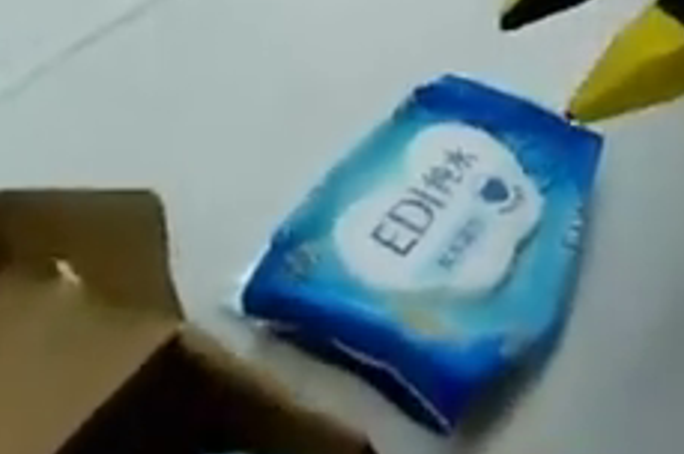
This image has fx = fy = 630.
**Question:** What's nearer the camera in this picture, the cardboard shoe box or the blue soft pack at [422, 273]?
**Answer:** the cardboard shoe box

**Question:** Find the distance between the cardboard shoe box at [10, 377] and the blue soft pack at [422, 273]. Use centimeters. A rough figure will do. Write numbers in words.
**Answer:** sixteen centimetres

**Question:** Grasp planning: width of the blue soft pack at [422, 273]? Use centimeters. A rough figure will do. Write numbers in words.
**Answer:** twelve centimetres

